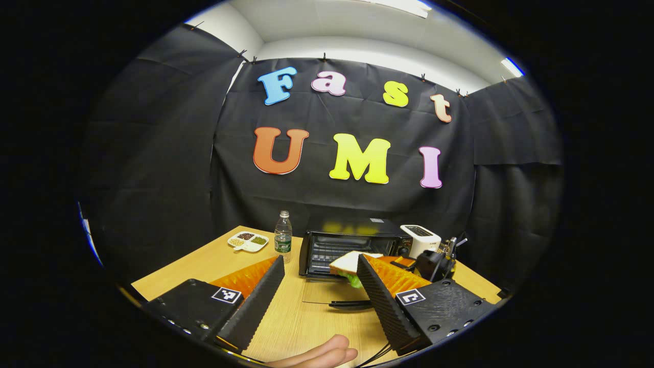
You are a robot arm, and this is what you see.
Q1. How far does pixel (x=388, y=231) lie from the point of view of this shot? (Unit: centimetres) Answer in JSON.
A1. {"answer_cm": 45.2}

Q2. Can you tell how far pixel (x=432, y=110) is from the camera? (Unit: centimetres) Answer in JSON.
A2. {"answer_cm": 80.3}

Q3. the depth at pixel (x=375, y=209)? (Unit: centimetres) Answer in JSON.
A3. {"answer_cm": 83.8}

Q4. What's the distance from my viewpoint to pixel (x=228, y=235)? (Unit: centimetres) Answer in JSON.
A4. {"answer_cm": 58.3}

